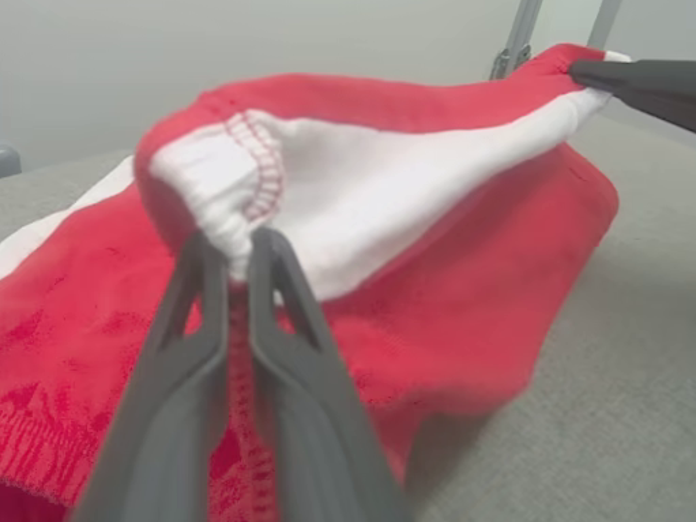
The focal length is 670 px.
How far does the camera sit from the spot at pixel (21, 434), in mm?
I'd estimate 158 mm.

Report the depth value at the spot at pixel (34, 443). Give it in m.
About 0.158 m from the camera.

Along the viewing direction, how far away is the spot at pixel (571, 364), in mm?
295 mm or so.

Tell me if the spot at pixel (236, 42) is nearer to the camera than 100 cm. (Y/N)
Y

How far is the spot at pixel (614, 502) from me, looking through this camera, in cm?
Its depth is about 24.5 cm.

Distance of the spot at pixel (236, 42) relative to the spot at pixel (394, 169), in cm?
roughly 67.5 cm

